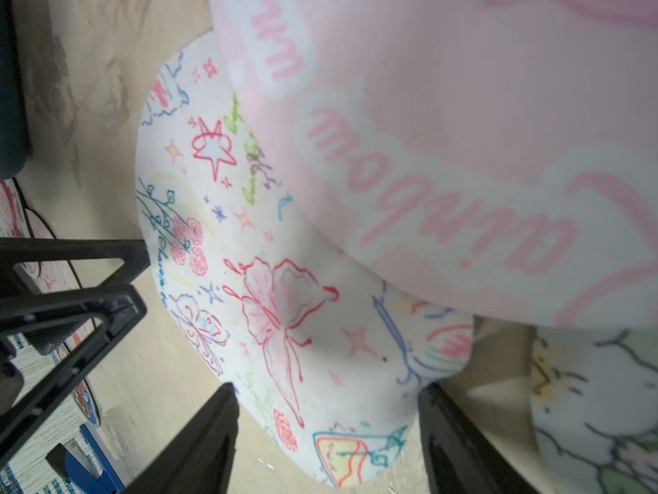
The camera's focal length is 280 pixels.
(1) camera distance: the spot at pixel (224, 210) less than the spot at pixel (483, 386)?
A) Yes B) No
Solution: B
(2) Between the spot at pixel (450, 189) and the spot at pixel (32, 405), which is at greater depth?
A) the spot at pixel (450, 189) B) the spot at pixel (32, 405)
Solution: B
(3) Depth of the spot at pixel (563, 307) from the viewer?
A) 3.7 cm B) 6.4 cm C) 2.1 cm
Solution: B
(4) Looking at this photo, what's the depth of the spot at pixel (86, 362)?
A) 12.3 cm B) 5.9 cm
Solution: A
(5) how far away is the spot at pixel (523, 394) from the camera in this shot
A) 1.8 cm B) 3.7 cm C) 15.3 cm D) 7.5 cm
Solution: D
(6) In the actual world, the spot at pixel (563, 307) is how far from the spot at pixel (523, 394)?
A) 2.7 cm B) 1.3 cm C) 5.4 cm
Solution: A
